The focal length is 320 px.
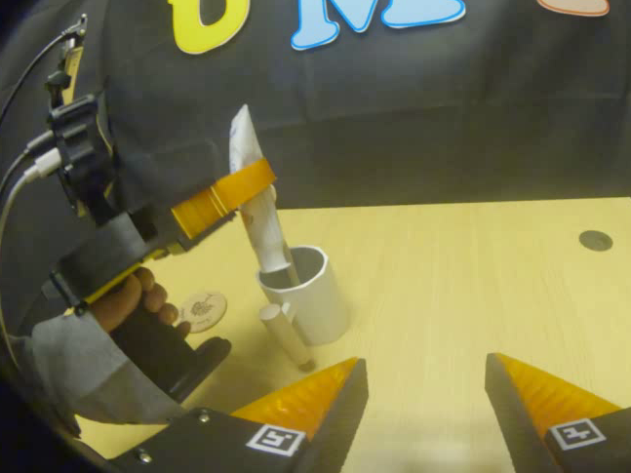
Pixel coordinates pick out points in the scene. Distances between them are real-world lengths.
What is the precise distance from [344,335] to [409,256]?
167mm

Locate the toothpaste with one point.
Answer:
(258,198)

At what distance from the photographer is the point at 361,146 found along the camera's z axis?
58.1cm

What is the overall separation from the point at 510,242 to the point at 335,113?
1.371ft

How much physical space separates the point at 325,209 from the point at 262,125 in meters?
0.259

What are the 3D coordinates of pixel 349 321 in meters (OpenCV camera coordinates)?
(0.036, 0.114, 0.363)

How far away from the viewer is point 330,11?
1.506 feet

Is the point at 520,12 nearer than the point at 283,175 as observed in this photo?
Yes

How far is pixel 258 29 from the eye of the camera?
543 mm

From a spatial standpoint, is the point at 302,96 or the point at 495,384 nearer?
the point at 495,384

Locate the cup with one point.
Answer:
(304, 293)

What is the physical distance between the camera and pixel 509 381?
0.323 ft

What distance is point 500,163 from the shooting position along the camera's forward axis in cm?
47.7

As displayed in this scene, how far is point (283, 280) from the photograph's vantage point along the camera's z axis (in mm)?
365

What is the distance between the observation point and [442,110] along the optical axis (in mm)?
470

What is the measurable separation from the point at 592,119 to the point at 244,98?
722 mm

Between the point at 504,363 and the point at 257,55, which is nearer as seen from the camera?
the point at 504,363

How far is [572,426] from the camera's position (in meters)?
0.052

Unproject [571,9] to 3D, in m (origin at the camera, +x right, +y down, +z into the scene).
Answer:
(0.366, -0.432, 0.244)
